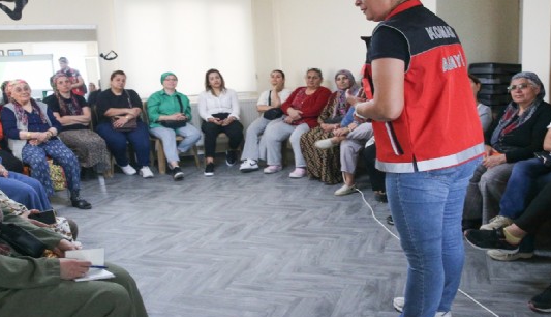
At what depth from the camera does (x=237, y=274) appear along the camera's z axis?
2926 millimetres

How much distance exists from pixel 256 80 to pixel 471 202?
14.3 ft

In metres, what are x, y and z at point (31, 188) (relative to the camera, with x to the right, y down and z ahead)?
(-1.67, 0.20, 3.41)

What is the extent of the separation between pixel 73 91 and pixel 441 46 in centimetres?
516

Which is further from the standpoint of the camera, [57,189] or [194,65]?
[194,65]

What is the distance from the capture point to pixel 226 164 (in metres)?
6.39

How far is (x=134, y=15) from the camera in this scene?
21.1ft

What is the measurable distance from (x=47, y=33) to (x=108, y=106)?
1.22m

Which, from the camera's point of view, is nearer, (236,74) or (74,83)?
(74,83)

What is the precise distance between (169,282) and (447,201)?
164 cm

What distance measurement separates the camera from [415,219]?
70.2 inches

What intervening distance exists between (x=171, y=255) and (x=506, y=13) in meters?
4.41

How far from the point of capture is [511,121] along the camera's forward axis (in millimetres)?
3637

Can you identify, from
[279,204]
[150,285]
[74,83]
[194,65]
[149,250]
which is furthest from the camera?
[194,65]

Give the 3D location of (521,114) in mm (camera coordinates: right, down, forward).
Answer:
(1660, -298, 3569)

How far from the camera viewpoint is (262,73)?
7370 millimetres

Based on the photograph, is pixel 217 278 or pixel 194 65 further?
pixel 194 65

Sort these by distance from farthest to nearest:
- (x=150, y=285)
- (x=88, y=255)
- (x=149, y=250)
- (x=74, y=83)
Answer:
(x=74, y=83) > (x=149, y=250) > (x=150, y=285) > (x=88, y=255)

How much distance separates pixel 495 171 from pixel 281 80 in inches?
142

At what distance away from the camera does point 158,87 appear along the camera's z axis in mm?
6658

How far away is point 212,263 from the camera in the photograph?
309 centimetres

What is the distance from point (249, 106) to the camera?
704 centimetres

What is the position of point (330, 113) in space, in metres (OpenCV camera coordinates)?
(0.59, -0.49, 5.58)
